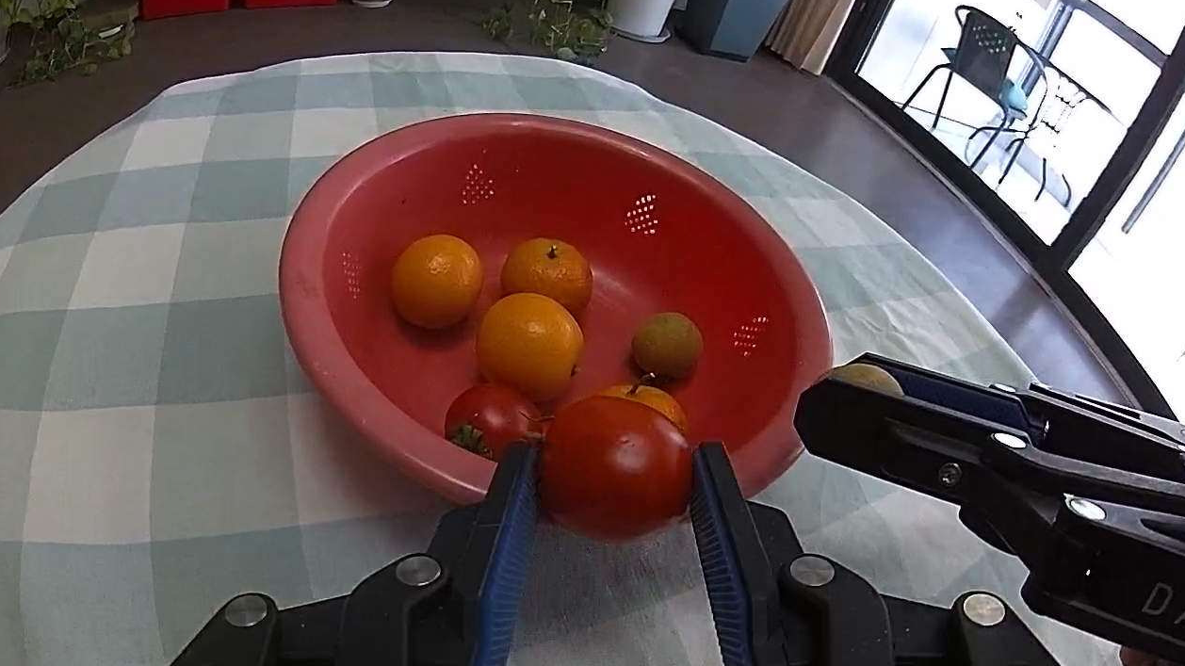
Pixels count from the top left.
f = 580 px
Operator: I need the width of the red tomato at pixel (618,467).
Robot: 1.2 in
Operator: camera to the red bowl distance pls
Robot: 10.6 in
